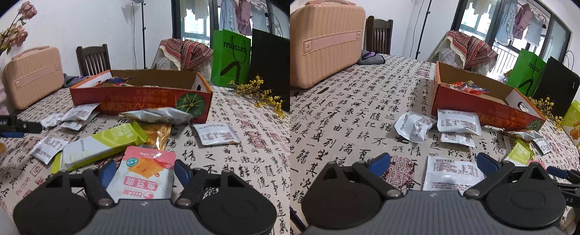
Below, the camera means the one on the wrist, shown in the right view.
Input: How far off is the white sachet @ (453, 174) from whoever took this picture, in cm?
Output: 17.2 cm
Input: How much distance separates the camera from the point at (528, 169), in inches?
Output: 2.8 in
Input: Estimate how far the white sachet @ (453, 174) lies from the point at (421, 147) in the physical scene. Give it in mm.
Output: 65 mm
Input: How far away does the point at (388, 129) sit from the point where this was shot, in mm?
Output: 221 mm
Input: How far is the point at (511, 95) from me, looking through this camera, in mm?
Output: 467 mm
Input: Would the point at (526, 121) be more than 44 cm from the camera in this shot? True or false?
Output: False
